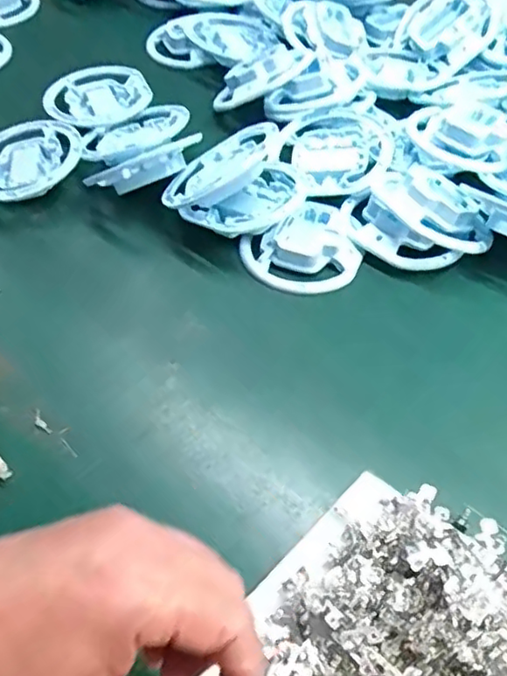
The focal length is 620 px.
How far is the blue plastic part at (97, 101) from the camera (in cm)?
61.3
